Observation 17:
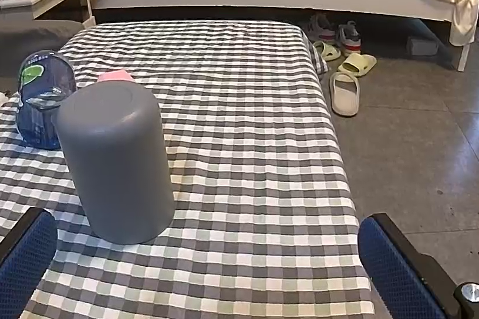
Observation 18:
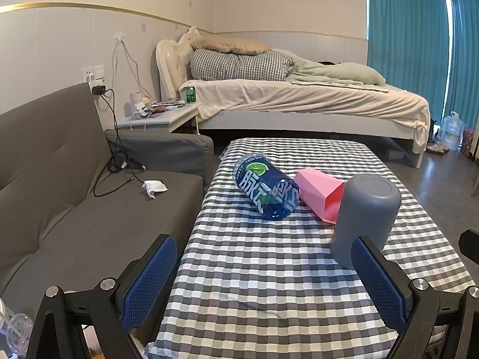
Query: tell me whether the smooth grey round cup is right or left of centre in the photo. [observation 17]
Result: Left.
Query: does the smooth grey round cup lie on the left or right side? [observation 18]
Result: Right.
